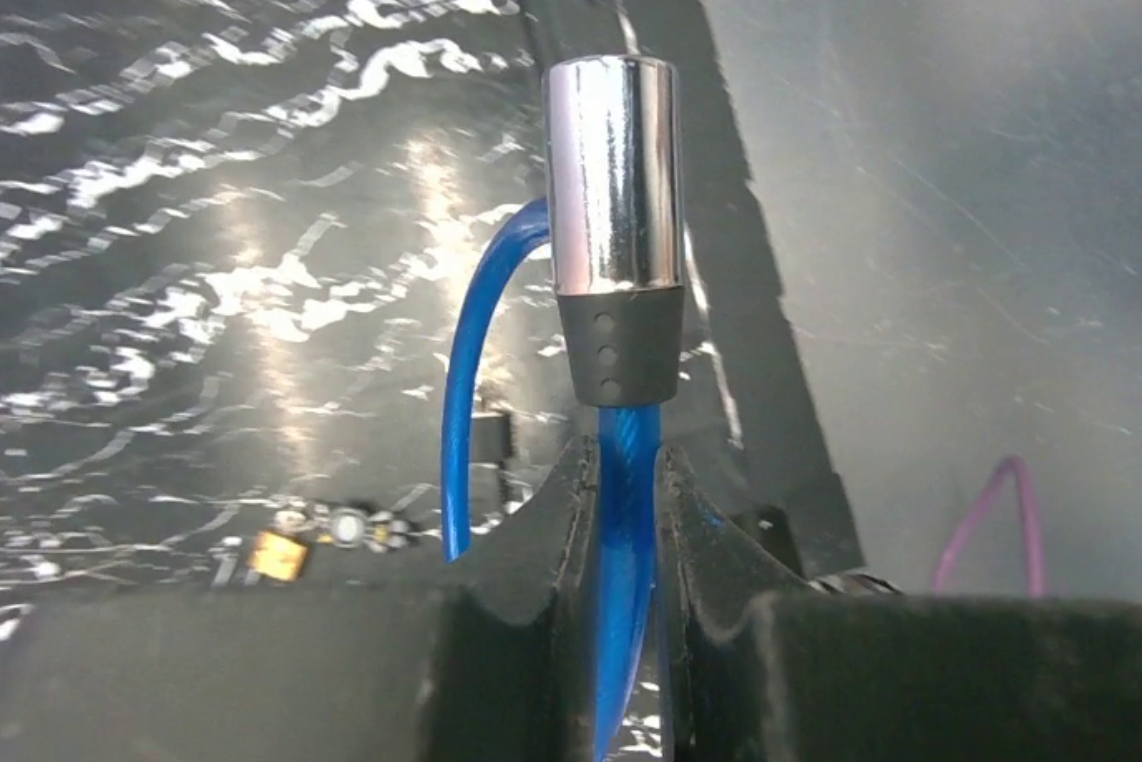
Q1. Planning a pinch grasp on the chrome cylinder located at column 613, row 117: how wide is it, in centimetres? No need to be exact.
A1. Around 2 cm across.

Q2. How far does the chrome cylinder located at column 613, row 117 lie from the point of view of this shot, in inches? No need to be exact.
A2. 5 in from the camera.

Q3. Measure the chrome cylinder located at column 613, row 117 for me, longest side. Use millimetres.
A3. It's about 38 mm long.

